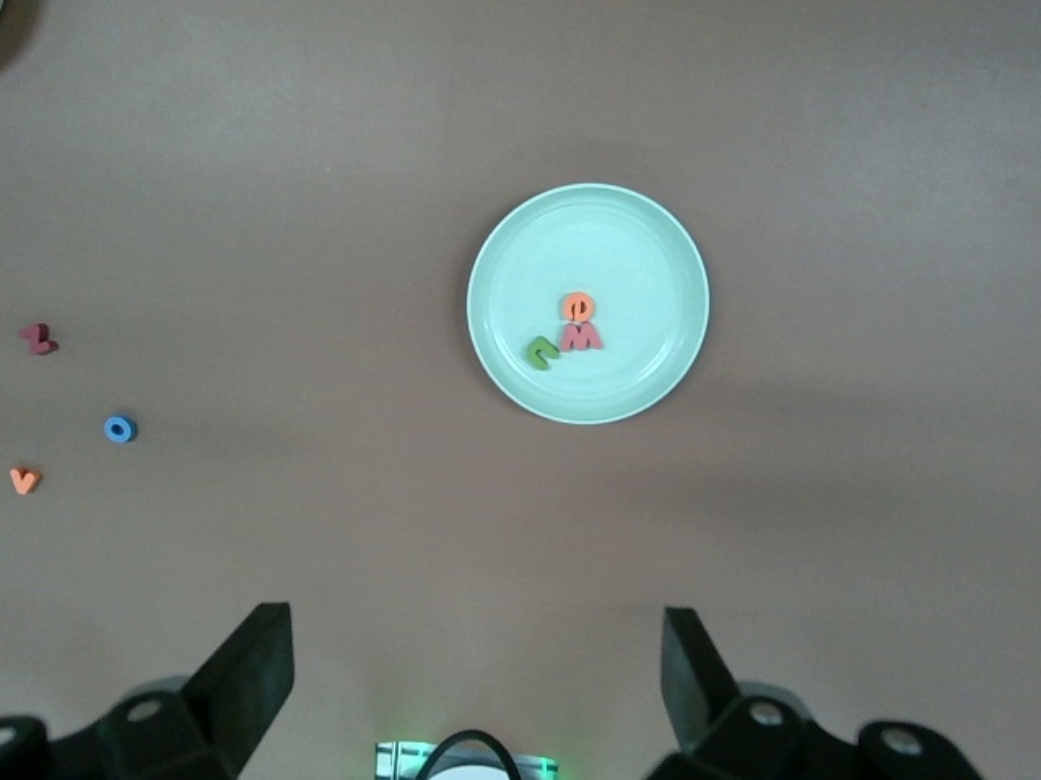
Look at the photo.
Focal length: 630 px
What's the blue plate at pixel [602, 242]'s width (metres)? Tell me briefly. The span of the blue plate at pixel [602, 242] from edge to edge is 0.20 metres.
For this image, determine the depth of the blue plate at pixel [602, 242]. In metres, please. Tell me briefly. Looking through the camera, the blue plate at pixel [602, 242] is about 0.52 metres away.
